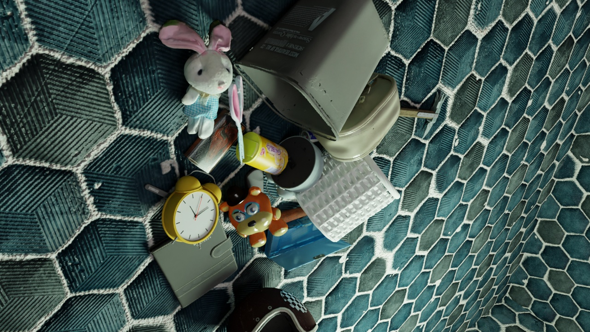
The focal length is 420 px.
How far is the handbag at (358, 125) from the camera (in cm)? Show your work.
Edge pixels: (395, 82), (327, 152)
Real size across the line of sight: about 21.4 cm
Size in pixels = sqrt((395 - 327)^2 + (152 - 82)^2) = 98 px
Depth = focal length * real size / size in pixels = 420 * 21.4 / 98 = 91.7 cm
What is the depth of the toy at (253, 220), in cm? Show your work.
Edge pixels: (228, 190), (266, 240)
Real size across the line of sight: about 14.2 cm
Size in pixels = sqrt((266 - 228)^2 + (240 - 190)^2) = 63 px
Depth = focal length * real size / size in pixels = 420 * 14.2 / 63 = 94.7 cm
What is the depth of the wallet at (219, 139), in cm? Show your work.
Edge pixels: (232, 120), (194, 165)
Real size across the line of sight: about 11.8 cm
Size in pixels = sqrt((232 - 194)^2 + (165 - 120)^2) = 59 px
Depth = focal length * real size / size in pixels = 420 * 11.8 / 59 = 84.0 cm
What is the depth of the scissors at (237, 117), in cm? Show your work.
Edge pixels: (240, 75), (240, 164)
Real size across the line of sight: about 17.2 cm
Size in pixels = 164 - 75 = 89 px
Depth = focal length * real size / size in pixels = 420 * 17.2 / 89 = 81.2 cm
